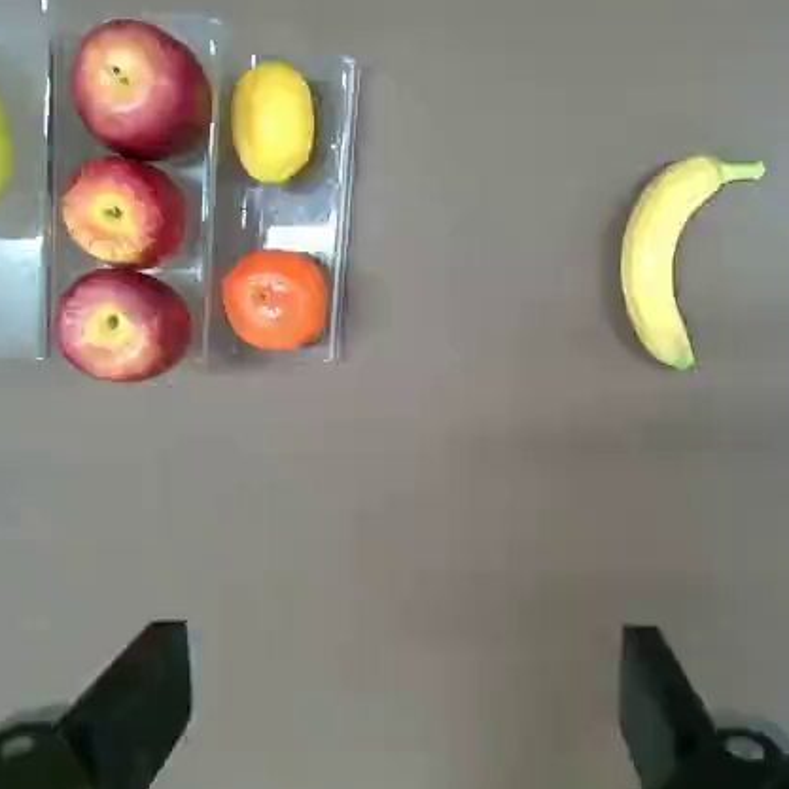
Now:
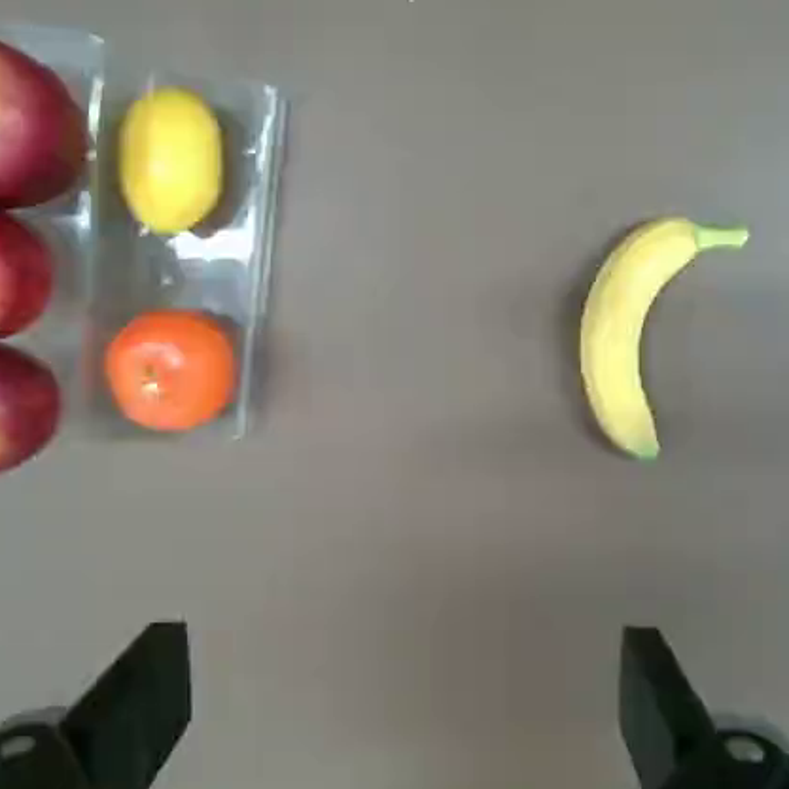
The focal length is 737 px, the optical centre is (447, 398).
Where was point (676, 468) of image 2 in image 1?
[709, 378]
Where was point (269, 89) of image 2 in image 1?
[349, 60]
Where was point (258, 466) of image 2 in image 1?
[345, 388]
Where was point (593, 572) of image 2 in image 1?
[639, 473]
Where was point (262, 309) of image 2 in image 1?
[345, 254]
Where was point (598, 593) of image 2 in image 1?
[644, 492]
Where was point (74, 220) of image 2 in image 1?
[200, 173]
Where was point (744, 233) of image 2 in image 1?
[761, 168]
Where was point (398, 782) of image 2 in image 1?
[472, 668]
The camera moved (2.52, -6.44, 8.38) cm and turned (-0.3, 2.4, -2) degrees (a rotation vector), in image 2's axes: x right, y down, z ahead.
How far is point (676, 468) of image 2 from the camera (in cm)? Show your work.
Match in image 1: (709, 378)
Lens distortion: small
With the camera's turn undone = (709, 378) rotated by (0.3, -2.4, 2) degrees = (675, 383)
Parallax in y = 383 − 468 = -85 px
Pixels from centre = 383 − 398 = -15 px
Depth = (focal length × move down − pixels from centre × move ahead) / parallax = (737 × (-6.44) − (-15) × 8.38) / (-85) = (-4746.28 − (-125.7)) / (-85) = -4620.58 / (-85) = 54.4 cm
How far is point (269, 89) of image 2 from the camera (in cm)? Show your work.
Match in image 1: (349, 60)
Lens distortion: small
With the camera's turn undone = (349, 60) rotated by (0.3, -2.4, 2) degrees = (329, 49)
Parallax in x = 329 − 269 = 60 px
Pixels from centre = 329 − 447 = -118 px
Depth = (focal length × move right − pixels from centre × move ahead) / parallax = (737 × 2.52 − (-118) × 8.38) / 60 = (1857.24 − (-988.84)) / 60 = 2846.08 / 60 = 47.4 cm
